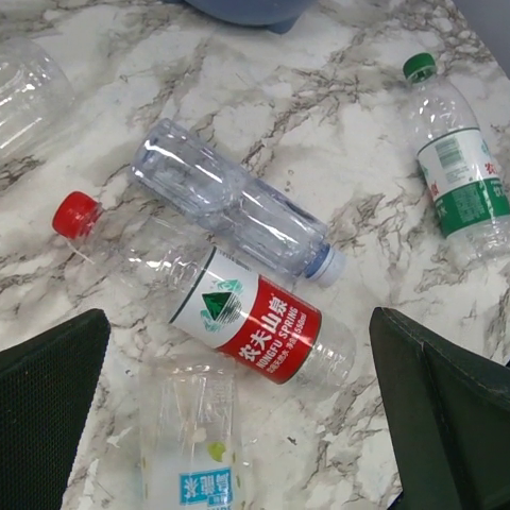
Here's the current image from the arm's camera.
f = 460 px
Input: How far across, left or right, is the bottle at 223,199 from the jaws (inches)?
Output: left by 0.7 in
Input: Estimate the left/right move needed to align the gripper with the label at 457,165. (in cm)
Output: right by 19.6 cm
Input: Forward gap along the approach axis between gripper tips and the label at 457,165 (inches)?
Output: 10.4 in
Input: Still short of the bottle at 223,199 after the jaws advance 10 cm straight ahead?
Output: yes
